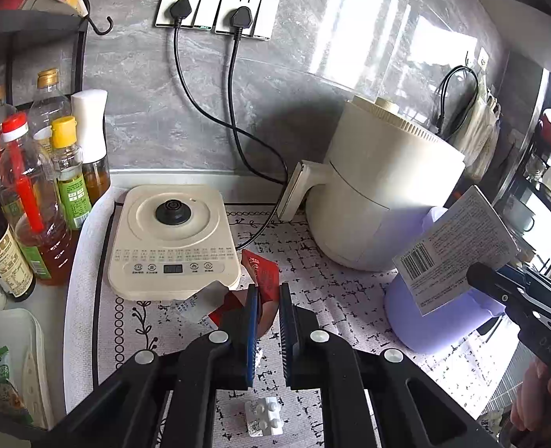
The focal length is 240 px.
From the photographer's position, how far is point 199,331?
248 millimetres

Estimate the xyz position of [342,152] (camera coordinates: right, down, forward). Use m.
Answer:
(0.103, -0.109, 0.350)

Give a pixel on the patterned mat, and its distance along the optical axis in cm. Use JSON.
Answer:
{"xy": [345, 292], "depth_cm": 35.5}

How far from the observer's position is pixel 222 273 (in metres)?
0.289

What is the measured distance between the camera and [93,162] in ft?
0.876

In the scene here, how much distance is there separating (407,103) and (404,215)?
331mm

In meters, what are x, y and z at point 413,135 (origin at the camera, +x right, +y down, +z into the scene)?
(0.172, -0.110, 0.251)

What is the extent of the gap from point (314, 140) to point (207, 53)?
0.262 m

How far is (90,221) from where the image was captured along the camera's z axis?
0.902ft

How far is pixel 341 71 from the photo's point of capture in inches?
14.69

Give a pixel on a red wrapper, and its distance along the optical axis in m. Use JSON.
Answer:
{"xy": [264, 274], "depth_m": 0.129}

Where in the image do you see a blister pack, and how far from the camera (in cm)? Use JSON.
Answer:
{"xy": [265, 416], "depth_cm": 17.3}

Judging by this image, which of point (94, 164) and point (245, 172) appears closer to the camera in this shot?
point (94, 164)

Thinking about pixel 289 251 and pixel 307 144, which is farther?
pixel 307 144

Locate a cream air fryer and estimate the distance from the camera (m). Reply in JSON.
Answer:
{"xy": [384, 198], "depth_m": 0.305}

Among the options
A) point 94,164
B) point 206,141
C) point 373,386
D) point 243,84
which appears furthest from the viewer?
point 206,141

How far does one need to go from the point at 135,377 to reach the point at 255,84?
0.407 metres

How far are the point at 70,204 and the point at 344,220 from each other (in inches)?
15.60

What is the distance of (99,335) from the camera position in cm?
19.7

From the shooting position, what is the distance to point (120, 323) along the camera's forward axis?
219 mm

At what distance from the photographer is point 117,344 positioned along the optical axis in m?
0.199
